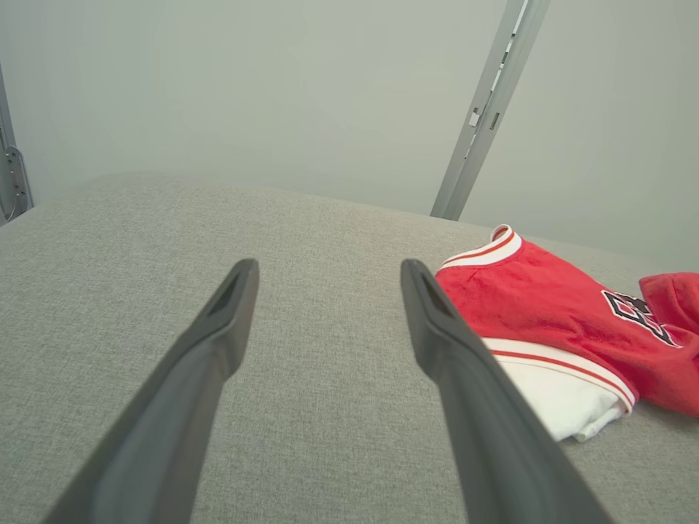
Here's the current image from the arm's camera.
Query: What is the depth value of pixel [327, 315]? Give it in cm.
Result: Roughly 28.9cm
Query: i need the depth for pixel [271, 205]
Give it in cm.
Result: Roughly 43.9cm
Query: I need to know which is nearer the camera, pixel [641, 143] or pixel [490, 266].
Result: Pixel [490, 266]
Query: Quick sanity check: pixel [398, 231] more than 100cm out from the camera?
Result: No
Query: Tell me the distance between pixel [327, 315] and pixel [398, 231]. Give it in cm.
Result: Roughly 19.8cm
